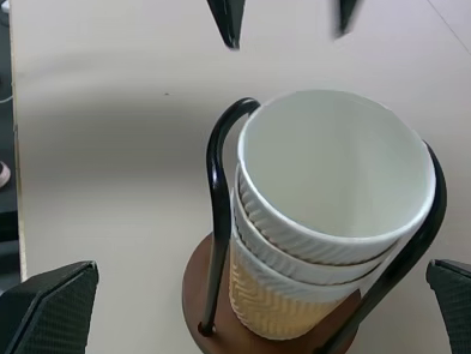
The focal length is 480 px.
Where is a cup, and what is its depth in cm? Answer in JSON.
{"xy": [337, 177], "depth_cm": 21.0}
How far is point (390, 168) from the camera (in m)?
0.187
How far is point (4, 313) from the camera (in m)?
0.074
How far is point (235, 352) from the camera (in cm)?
25.6
